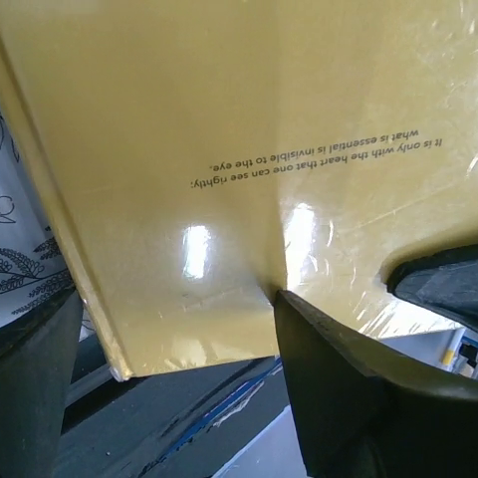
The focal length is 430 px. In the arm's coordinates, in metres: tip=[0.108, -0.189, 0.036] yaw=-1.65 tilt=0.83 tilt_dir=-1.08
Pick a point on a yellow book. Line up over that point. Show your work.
Yellow book: pixel (273, 144)
Where the gripper would land: (180, 297)
Error right in the picture ≈ 0.012 m
Error up in the picture ≈ 0.057 m
Picture right, in the arm's axes = (cos(yaw), sin(yaw)) = (cos(-1.65), sin(-1.65)) = (-0.079, -0.997)
Picture up, in the arm's axes = (-sin(yaw), cos(yaw)) = (0.997, -0.079)
Move = error right × picture right + error up × picture up = 0.012 × (-0.079, -0.997) + 0.057 × (0.997, -0.079) = (0.056, -0.016) m
Target = tip + move = (0.108, -0.189) + (0.056, -0.016) = (0.164, -0.205) m
Distance to move = √(0.056² + (-0.016)²) = 0.058 m
Lined up before the move (within 0.02 m)? 0.058 ≥ 0.02, so no
